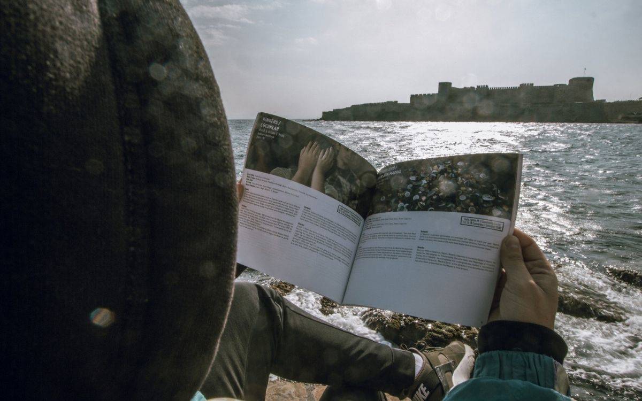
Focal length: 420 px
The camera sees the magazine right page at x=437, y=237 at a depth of five hundred nine millimetres.
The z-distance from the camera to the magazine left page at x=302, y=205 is five hundred fifty-eight millimetres.
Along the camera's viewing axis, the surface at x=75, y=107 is one hundred ninety-seven millimetres out.
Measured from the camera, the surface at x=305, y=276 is five hundred thirty-five millimetres away.
